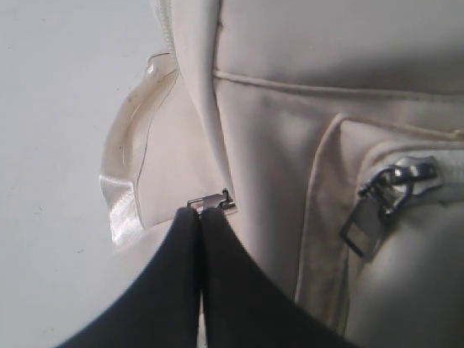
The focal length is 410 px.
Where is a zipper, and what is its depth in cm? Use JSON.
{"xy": [388, 191], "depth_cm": 10.6}
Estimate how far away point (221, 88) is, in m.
0.129
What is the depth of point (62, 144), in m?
0.338
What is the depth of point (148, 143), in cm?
27.7
